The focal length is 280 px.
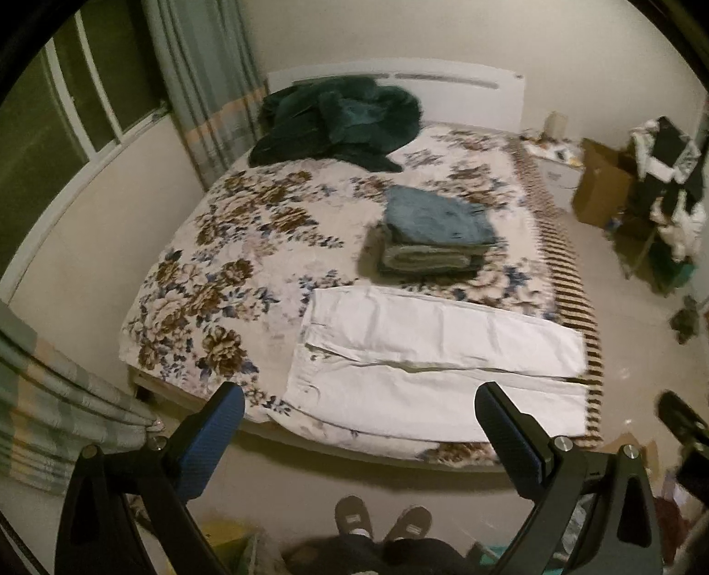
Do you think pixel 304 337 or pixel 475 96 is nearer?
pixel 304 337

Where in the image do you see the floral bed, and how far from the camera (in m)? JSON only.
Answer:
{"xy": [228, 266], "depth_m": 0.955}

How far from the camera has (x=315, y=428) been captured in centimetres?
65.2

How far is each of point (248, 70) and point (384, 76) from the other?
911 millimetres

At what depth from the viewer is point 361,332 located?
0.762m

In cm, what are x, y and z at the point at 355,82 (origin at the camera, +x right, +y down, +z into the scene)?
(0.2, -123.5, 136.4)

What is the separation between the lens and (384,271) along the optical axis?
872 millimetres

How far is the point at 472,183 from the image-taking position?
114.4 cm

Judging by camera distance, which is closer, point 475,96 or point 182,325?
point 182,325

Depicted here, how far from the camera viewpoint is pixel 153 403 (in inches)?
45.15

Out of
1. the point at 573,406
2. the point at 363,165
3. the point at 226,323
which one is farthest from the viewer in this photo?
the point at 363,165

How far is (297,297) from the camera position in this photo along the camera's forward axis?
855 mm

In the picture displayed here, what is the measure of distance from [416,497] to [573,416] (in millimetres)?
696

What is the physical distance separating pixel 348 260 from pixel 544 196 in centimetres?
100.7

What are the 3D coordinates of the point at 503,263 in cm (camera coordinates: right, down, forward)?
(50.3, -8.6, 85.9)

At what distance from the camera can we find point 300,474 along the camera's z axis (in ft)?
3.211

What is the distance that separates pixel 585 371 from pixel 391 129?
1.448m

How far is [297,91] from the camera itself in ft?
4.670
